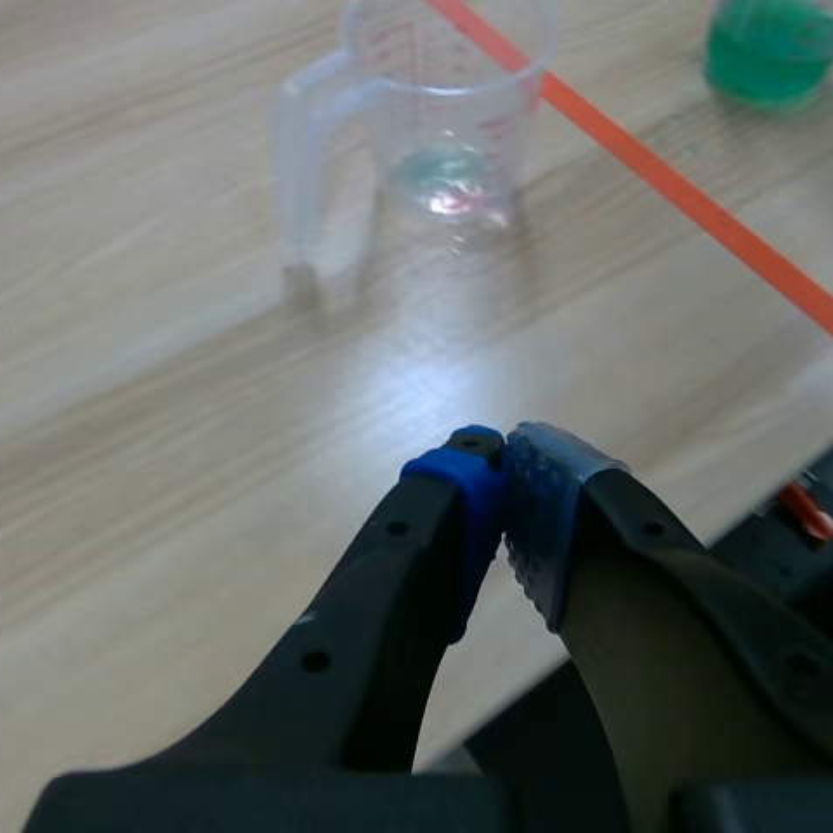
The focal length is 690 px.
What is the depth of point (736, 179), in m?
0.371
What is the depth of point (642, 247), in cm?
34.5
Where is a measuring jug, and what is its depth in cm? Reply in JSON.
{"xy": [448, 113], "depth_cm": 28.6}
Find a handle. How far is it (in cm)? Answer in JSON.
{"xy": [316, 103], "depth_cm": 27.9}
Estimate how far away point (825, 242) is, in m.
0.350
